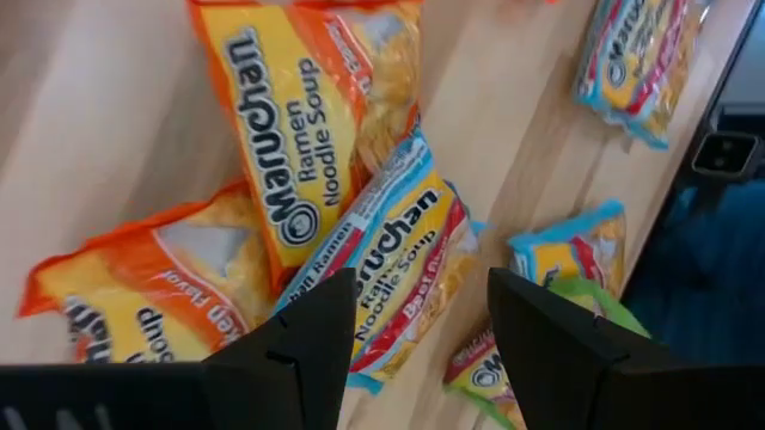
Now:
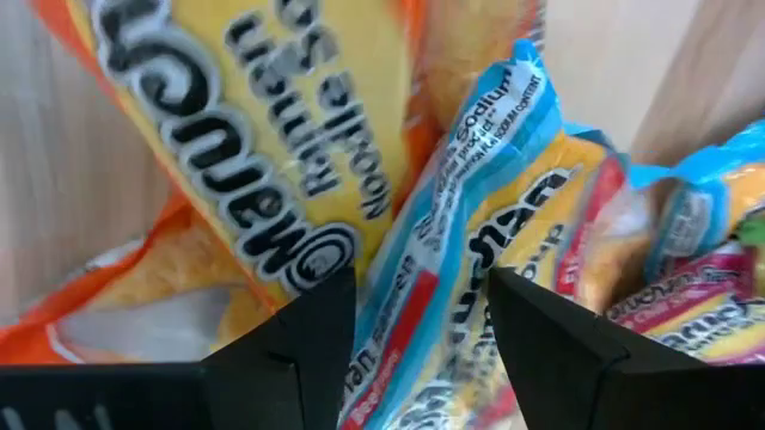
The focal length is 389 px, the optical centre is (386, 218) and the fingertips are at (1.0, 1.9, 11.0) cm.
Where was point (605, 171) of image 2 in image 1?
[455, 205]
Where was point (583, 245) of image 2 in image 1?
[442, 250]
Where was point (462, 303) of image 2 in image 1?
[372, 255]
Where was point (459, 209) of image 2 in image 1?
[385, 202]
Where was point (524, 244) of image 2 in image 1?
[415, 234]
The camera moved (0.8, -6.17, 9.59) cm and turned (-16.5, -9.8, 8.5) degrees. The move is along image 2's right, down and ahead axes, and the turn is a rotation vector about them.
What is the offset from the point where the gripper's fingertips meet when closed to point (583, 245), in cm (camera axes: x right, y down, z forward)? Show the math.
In image 1: (442, 250)
Lens distortion: small
Without the rotation = (442, 250) rotated by (16.5, 9.8, -8.5) degrees = (510, 121)
Shift in y = 121 - 245 = -124 px
Pixels from centre = 121 - 218 = -97 px
Depth = (focal length * move down - pixels from centre * move ahead) / shift = (389 * (-6.17) - (-97) * 9.59) / (-124) = (-2400.13 - (-930.23)) / (-124) = -1469.9 / (-124) = 11.9 cm
Right of the camera = (x - centre x) * depth / focal length = (583 - 386) * 11.9 / 389 = 6.0 cm
Down from the camera = (y - centre y) * depth / focal length = (245 - 218) * 11.9 / 389 = 0.8 cm
From the fingertips = (right, down, depth) - fingertips = (6.0, 0.8, 11.9) - (1.0, 1.9, 11.0) = (5.0, -1.1, 0.9) cm
If I closed now, would that point be between the fingertips? no
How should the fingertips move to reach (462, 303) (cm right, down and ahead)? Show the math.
In image 1: (372, 255)
Lens distortion: small
Without the rotation = (372, 255) rotated by (16.5, 9.8, -8.5) degrees = (437, 139)
Shift in y = 139 - 303 = -164 px
Pixels from centre = 139 - 218 = -79 px
Depth = (focal length * move down - pixels from centre * move ahead) / shift = (389 * (-6.17) - (-79) * 9.59) / (-164) = (-2400.13 - (-757.61)) / (-164) = -1642.52 / (-164) = 10.0 cm
Right of the camera = (x - centre x) * depth / focal length = (462 - 386) * 10.0 / 389 = 2.0 cm
Down from the camera = (y - centre y) * depth / focal length = (303 - 218) * 10.0 / 389 = 2.2 cm
From the fingertips = (right, down, depth) - fingertips = (2.0, 2.2, 10.0) - (1.0, 1.9, 11.0) = (1.0, 0.3, -1.0) cm
If I closed now, would that point be between the fingertips? yes
